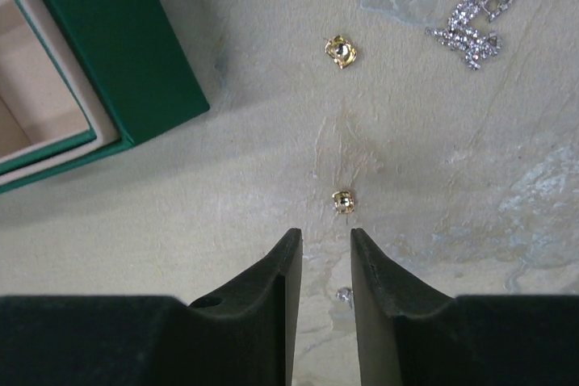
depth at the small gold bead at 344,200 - 18 cm.
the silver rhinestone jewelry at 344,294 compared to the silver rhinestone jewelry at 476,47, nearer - The silver rhinestone jewelry at 476,47.
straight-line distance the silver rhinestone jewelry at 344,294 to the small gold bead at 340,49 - 13 cm.
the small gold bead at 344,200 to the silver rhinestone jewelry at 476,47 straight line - 9 cm.
